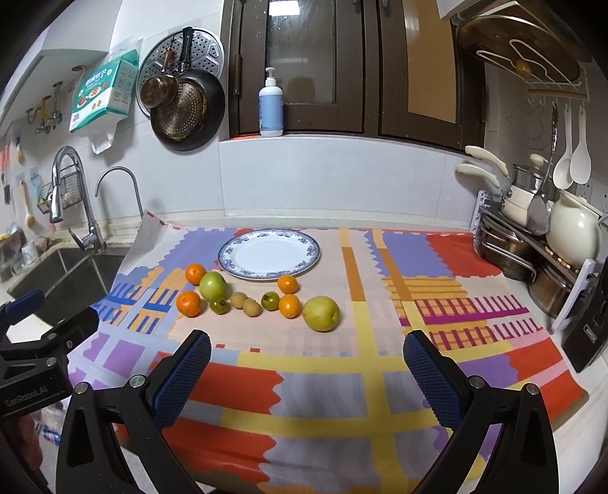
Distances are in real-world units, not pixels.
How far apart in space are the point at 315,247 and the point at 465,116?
23.20 inches

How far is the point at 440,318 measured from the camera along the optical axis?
0.325m

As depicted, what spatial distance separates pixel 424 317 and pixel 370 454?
232 millimetres

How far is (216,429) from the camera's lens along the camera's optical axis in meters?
0.182

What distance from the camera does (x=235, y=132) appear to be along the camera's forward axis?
0.541 m

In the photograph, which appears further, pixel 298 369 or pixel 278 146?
pixel 278 146

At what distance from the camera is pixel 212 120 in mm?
443

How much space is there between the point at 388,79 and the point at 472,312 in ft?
1.900

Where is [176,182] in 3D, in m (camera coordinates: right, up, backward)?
(-0.362, 0.217, -0.551)

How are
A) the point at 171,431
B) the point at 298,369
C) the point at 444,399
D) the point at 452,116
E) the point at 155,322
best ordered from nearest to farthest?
the point at 444,399 → the point at 171,431 → the point at 298,369 → the point at 155,322 → the point at 452,116

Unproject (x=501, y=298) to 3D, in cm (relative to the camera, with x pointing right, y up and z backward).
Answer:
(39.9, -7.7, -35.3)

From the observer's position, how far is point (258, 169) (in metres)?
0.534

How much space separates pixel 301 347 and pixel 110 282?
0.699 m

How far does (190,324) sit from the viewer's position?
12.34 inches

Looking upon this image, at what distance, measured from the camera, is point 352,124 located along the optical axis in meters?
0.523

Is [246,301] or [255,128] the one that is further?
[255,128]

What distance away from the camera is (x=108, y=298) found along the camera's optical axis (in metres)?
0.343

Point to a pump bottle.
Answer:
[271,105]
